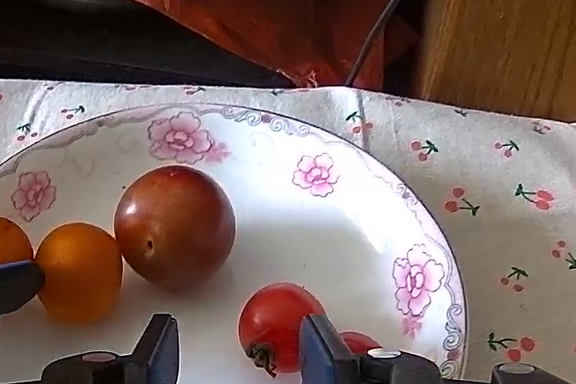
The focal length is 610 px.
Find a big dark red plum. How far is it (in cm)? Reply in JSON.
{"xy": [174, 228], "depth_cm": 19.5}
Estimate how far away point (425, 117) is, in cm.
27.2
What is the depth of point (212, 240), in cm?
19.8
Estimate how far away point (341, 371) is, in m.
0.103
